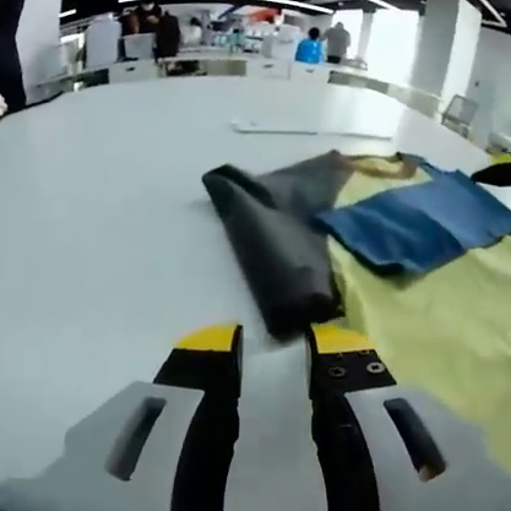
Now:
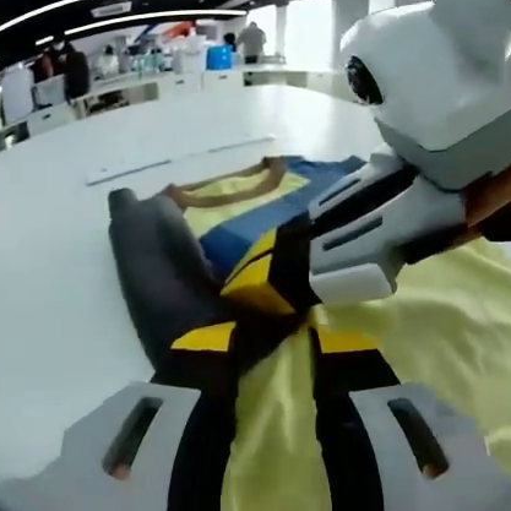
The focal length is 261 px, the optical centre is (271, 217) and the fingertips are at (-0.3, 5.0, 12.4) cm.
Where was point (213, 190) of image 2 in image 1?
[370, 164]
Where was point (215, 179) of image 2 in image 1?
[366, 156]
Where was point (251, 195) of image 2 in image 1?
[397, 177]
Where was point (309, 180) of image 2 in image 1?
[432, 178]
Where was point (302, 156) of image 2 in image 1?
[423, 158]
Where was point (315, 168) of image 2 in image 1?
[433, 170]
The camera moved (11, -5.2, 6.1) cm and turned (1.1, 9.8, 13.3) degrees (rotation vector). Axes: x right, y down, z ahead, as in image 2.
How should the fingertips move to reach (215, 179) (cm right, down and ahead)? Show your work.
Match in image 1: (366, 156)
Lens distortion: too large to triangulate
Estimated depth ≈ 27.9 cm
Right of the camera ≈ -6.2 cm
Down from the camera ≈ -4.2 cm
From the fingertips = (right, down, depth) - fingertips = (-6.2, -4.2, 27.9) - (-0.3, 5.0, 12.4) = (-5.9, -9.2, 15.5) cm
Between the fingers? no
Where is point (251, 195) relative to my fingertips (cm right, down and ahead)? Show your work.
Match in image 1: (397, 177)
Lens distortion: too large to triangulate
Estimated depth ≈ 25.3 cm
Right of the camera = (x - centre x) · depth / focal length = (251 - 271) · 25.3 / 261 = -1.9 cm
Down from the camera = (y - centre y) · depth / focal length = (195 - 217) · 25.3 / 261 = -2.1 cm
From the fingertips = (right, down, depth) - fingertips = (-1.9, -2.1, 25.3) - (-0.3, 5.0, 12.4) = (-1.6, -7.1, 12.9) cm
Between the fingers? no
